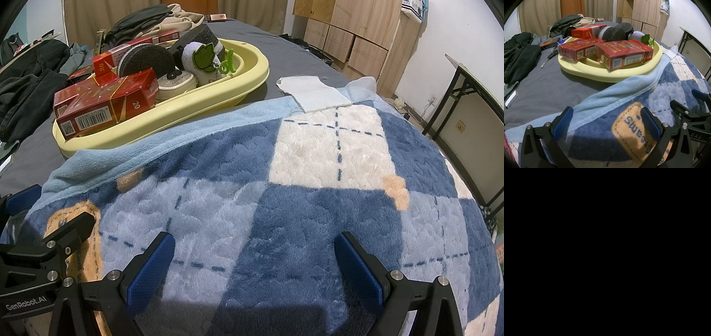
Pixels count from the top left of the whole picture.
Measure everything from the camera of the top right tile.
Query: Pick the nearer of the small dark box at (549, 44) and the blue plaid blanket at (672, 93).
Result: blue plaid blanket
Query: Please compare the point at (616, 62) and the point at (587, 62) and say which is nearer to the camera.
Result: point at (616, 62)
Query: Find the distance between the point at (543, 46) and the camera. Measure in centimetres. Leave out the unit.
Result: 21.6
